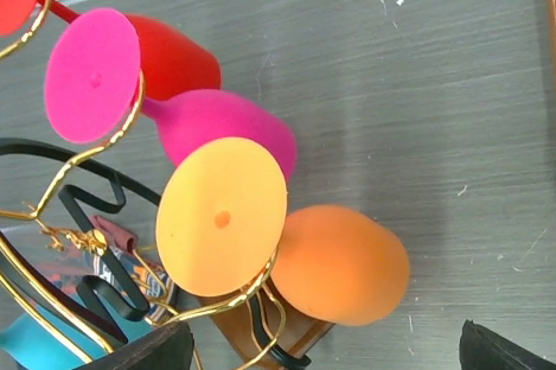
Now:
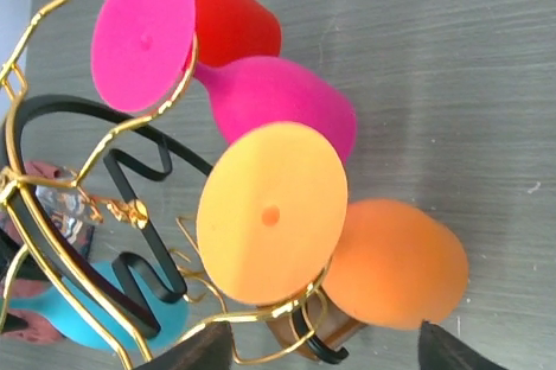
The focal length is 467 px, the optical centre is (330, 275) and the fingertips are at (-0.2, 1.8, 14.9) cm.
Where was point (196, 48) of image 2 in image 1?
[143, 83]
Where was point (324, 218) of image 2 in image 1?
[269, 217]
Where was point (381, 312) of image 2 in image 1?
[333, 309]
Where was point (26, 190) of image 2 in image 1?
out of view
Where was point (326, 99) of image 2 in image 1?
[267, 123]
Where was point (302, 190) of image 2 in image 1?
[248, 193]
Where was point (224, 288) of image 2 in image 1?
[181, 284]
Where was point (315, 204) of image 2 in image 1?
[261, 203]
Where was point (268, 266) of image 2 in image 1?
[223, 261]
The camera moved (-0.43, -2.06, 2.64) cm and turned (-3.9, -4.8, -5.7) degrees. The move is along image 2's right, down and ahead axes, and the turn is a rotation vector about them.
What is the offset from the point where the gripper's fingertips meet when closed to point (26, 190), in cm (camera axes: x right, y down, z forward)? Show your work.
Match in image 1: out of view, so can't triangulate
Depth ≈ 24.2 cm
Right of the camera ≈ -15.9 cm
Down from the camera ≈ -4.5 cm
Offset = (right, down, depth) - fingertips = (-15.9, -4.5, 24.2) - (-0.2, 1.8, 14.9) = (-15.7, -6.3, 9.3) cm
Between the fingers? no
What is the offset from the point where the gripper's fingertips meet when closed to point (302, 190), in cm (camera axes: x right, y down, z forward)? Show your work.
Match in image 1: (248, 193)
Lens distortion: small
Without the rotation = (248, 193) rotated by (3.9, 4.8, 5.7) degrees = (297, 155)
Parallax in y = 155 - 190 = -35 px
Pixels from centre = 155 - 275 = -120 px
Depth = (focal length × move down - pixels from centre × move ahead) / parallax = (467 × (-2.06) - (-120) × 2.64) / (-35) = (-962.02 - (-316.8)) / (-35) = -645.22 / (-35) = 18.4 cm
Right of the camera = (x - centre x) × depth / focal length = (302 - 330) × 18.4 / 467 = -1.1 cm
Down from the camera = (y - centre y) × depth / focal length = (190 - 275) × 18.4 / 467 = -3.3 cm
Offset = (right, down, depth) - fingertips = (-1.1, -3.3, 18.4) - (-0.2, 1.8, 14.9) = (-0.9, -5.1, 3.5) cm
Between the fingers? no
